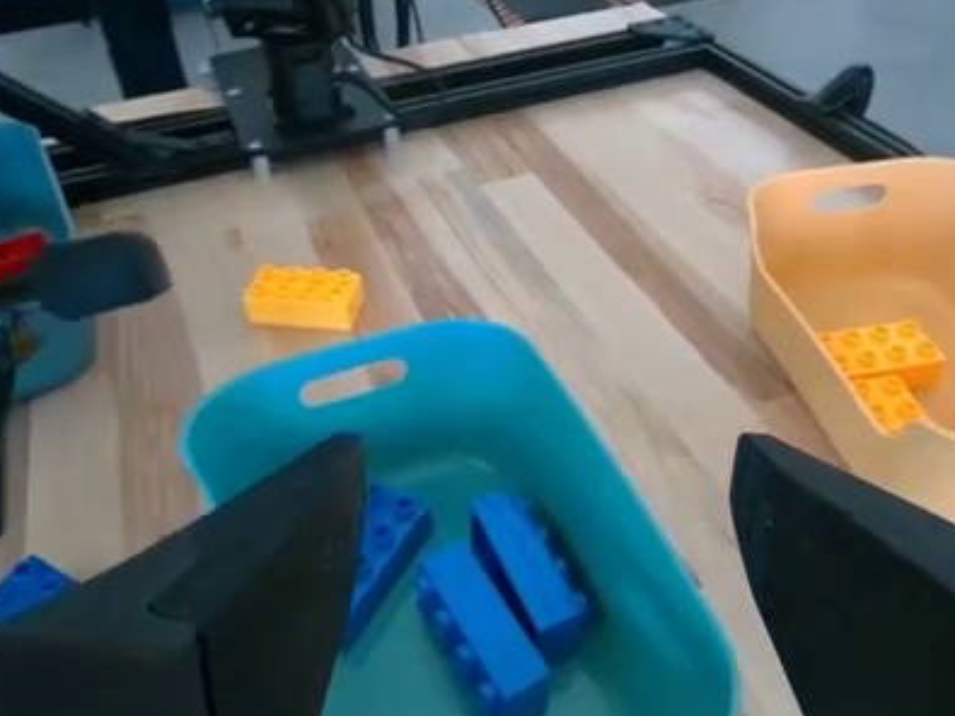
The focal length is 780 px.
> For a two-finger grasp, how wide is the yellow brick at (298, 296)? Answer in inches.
1.4 in
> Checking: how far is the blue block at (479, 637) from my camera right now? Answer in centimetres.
27.9 cm
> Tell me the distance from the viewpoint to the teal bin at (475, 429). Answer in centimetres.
36.8 cm
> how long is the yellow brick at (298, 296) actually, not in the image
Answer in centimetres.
6.8 cm
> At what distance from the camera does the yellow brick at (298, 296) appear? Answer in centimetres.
45.8 cm
